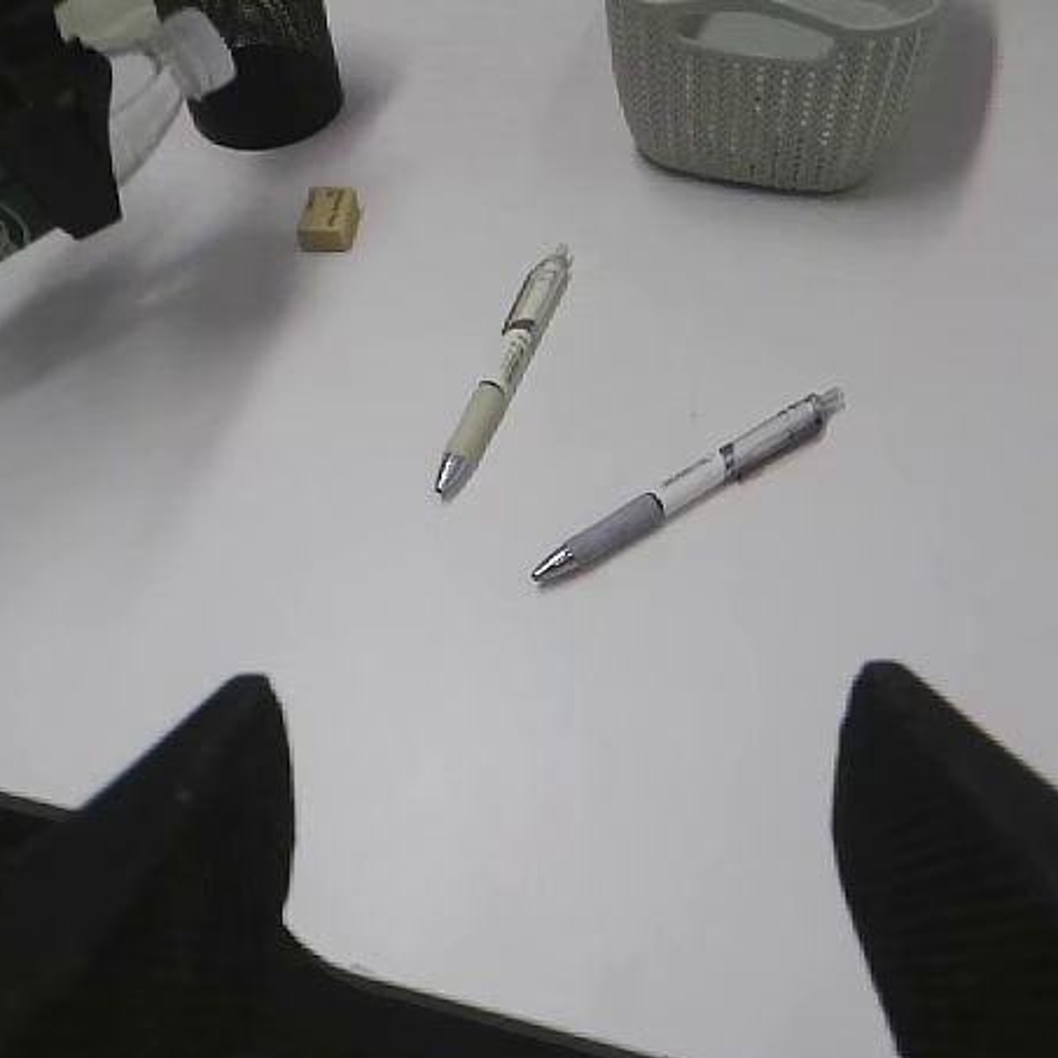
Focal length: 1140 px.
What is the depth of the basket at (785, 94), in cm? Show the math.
True span ≈ 12.7 cm
Opposite edges: (620, 95), (914, 95)
Span in the image = 914 - 620 = 294 px
Distance = focal length × true span / span in the image = 1140 × 12.7 / 294 = 49.2 cm
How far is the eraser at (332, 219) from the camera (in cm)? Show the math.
True span ≈ 2.5 cm
Opposite edges: (300, 219), (358, 219)
Span in the image = 358 - 300 = 58 px
Distance = focal length × true span / span in the image = 1140 × 2.5 / 58 = 49.1 cm
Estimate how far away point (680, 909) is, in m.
0.328
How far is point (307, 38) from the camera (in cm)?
54.9
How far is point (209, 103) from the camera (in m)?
0.553
